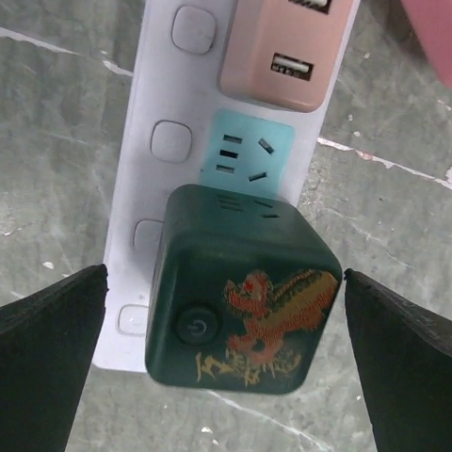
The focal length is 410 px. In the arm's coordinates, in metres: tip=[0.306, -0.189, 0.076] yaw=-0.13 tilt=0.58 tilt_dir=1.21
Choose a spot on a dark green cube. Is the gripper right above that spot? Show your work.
Dark green cube: pixel (247, 272)
Going straight down, the gripper lands at: (225, 276)
Error right in the picture ≈ 0.003 m
Error up in the picture ≈ 0.014 m
Picture right, in the arm's axes = (cos(yaw), sin(yaw)) = (cos(-0.13), sin(-0.13)) = (0.992, -0.130)
Picture up, in the arm's axes = (-sin(yaw), cos(yaw)) = (0.130, 0.992)
Move = error right · picture right + error up · picture up = 0.003 · (0.992, -0.130) + 0.014 · (0.130, 0.992) = (0.005, 0.013) m
New position = tip + move = (0.306, -0.189) + (0.005, 0.013) = (0.311, -0.176) m
Distance to move = √(0.005² + 0.013²) = 0.014 m
Lined up (within 0.02 m)? 0.014 < 0.02, so yes
